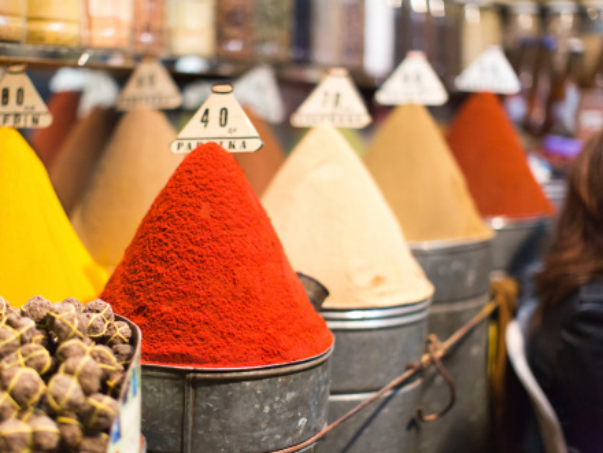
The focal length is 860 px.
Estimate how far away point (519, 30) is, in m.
2.830
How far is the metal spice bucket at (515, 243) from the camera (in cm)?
169.7
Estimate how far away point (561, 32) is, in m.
2.844
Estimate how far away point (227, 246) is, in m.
0.816
